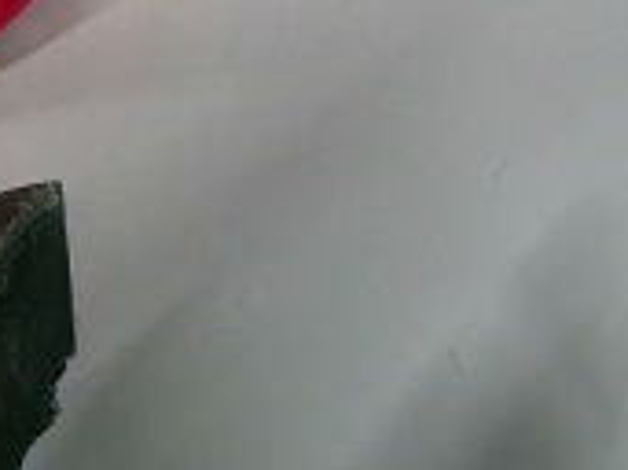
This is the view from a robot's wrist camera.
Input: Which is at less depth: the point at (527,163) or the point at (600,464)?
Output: point at (600,464)
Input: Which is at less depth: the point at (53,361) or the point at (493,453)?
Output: point at (53,361)
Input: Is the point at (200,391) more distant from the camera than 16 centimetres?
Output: no
